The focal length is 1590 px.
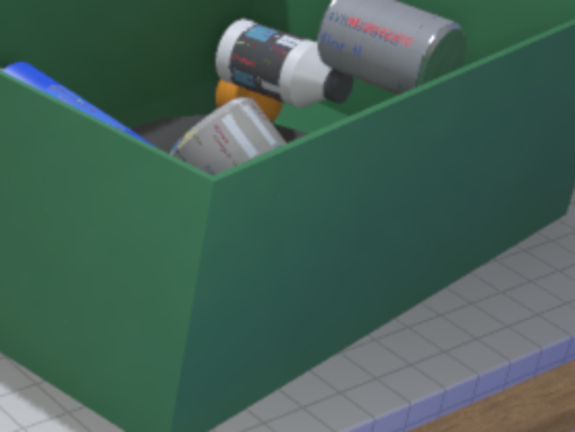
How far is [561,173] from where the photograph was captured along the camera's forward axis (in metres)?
1.507

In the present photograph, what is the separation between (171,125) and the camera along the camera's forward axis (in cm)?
154.6

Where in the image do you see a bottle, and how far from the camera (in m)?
[279, 67], 1.445 m

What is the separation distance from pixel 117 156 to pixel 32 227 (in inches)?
4.32

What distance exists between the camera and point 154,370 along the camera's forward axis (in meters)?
1.091

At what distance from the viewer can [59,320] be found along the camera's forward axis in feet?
3.725

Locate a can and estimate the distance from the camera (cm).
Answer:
(389,42), 136.8 cm

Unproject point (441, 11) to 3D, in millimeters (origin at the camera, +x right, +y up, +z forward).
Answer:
(147, 198, 1575)

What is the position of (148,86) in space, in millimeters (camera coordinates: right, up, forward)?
(-141, 132, 1608)

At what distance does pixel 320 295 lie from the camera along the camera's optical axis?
1203mm

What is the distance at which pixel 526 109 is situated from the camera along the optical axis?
137.3 cm

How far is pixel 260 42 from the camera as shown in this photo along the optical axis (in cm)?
146.2

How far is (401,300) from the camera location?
133.0cm
